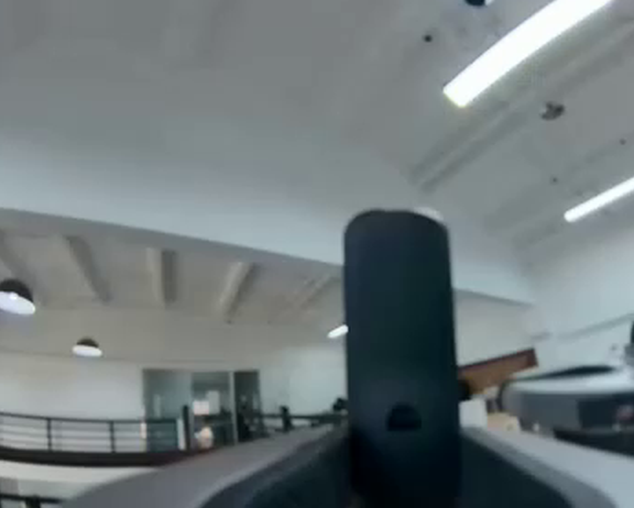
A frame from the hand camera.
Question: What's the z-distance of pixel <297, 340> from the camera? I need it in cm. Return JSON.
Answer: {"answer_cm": 754}

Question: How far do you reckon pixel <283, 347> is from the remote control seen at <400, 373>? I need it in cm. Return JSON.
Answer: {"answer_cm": 770}

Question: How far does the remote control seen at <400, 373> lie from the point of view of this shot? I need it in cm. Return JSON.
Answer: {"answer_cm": 9}

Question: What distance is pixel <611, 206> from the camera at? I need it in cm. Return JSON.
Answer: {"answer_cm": 277}

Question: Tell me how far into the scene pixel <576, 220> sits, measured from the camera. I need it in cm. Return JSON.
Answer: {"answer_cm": 332}

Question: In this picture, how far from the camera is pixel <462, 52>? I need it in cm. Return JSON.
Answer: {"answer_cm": 195}

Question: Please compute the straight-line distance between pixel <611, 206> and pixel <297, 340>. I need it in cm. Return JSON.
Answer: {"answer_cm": 769}

